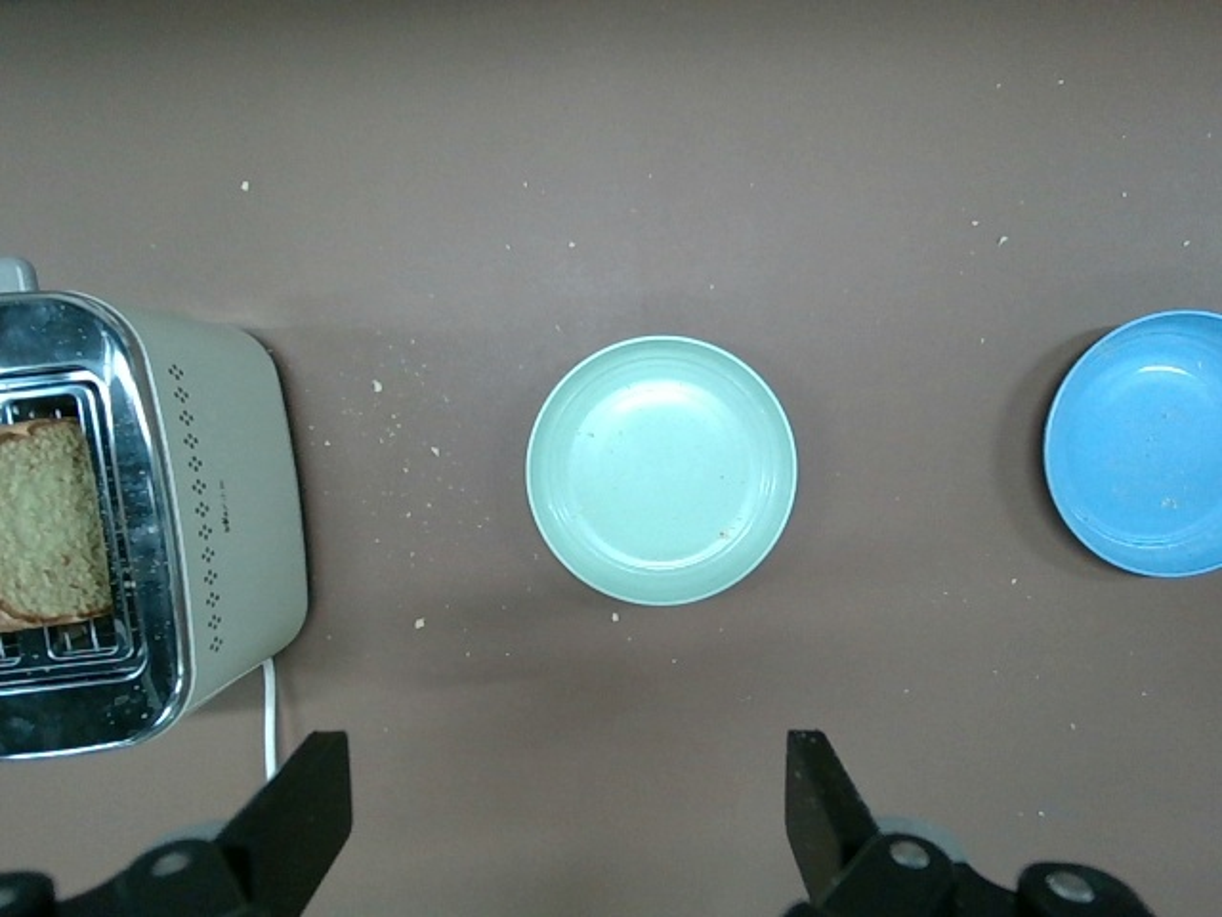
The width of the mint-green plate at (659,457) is 20 centimeters.
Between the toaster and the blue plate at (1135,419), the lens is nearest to the toaster.
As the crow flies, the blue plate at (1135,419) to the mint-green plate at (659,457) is 36 centimeters.
